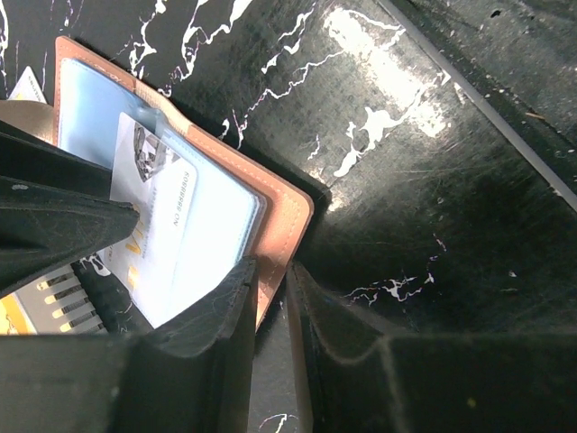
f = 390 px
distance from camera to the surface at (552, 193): 10.0 centimetres
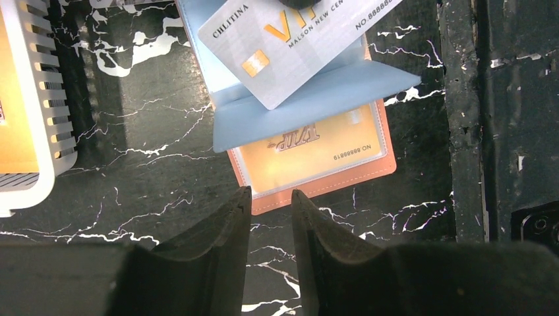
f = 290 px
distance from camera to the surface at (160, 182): 19.3 centimetres
